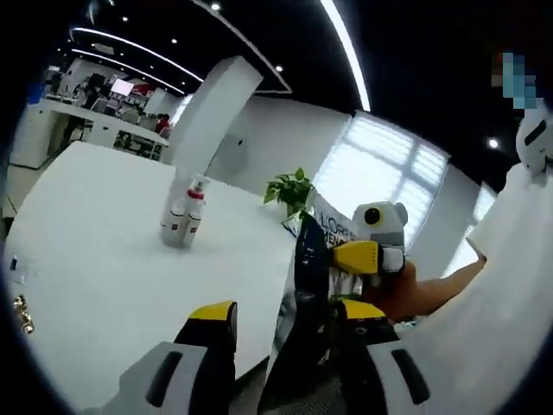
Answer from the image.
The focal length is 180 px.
Can you tell how far the white pillar at (207, 112) is from the camera?
=> 226cm
For this image, determine the depth of the potted plant at (289, 186).
=> 113cm
Depth to the point at (223, 310), please.
=> 9cm
Along the viewing direction, how far away is the point at (397, 187)?
=> 223cm
